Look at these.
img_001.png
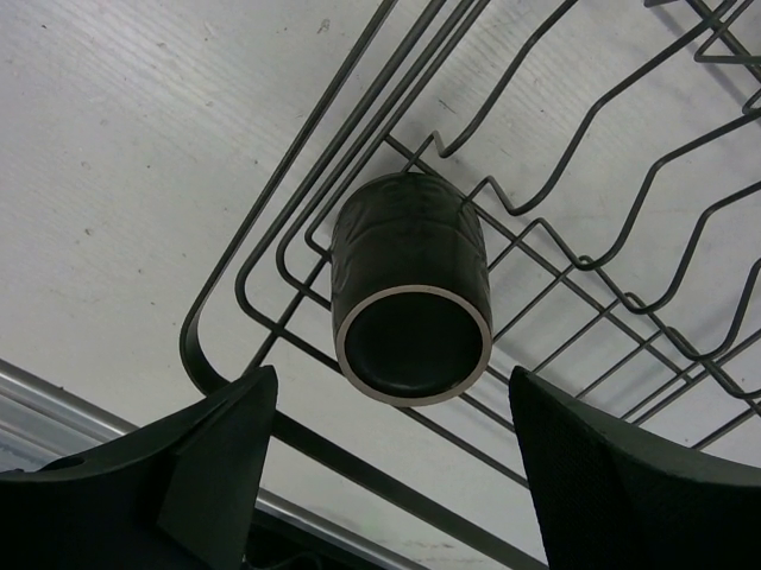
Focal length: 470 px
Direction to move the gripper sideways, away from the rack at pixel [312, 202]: right.
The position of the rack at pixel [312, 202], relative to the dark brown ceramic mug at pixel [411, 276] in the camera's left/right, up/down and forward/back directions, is 4 cm to the left, 4 cm up and 9 cm forward.
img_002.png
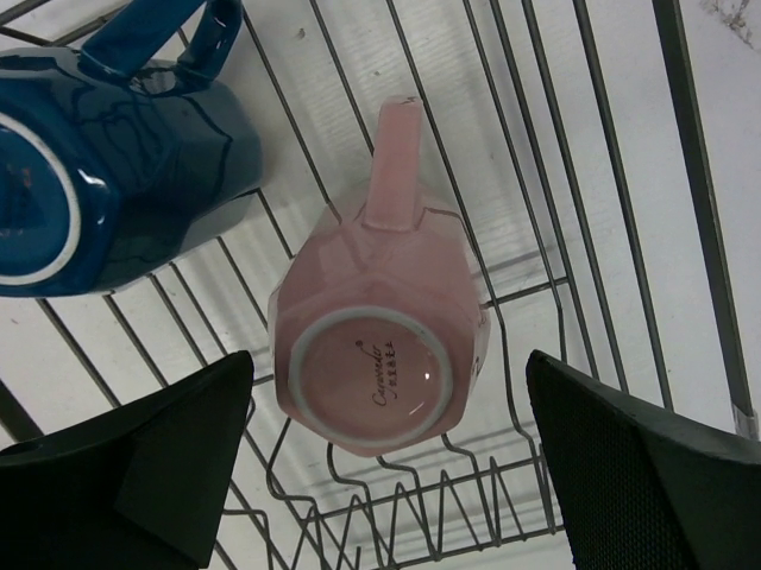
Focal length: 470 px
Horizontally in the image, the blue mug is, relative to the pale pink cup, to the left.
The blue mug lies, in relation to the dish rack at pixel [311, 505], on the left side of it in the image.
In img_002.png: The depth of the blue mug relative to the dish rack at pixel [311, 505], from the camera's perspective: closer.
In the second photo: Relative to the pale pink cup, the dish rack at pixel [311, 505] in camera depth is farther.
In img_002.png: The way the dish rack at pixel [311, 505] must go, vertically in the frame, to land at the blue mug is up.
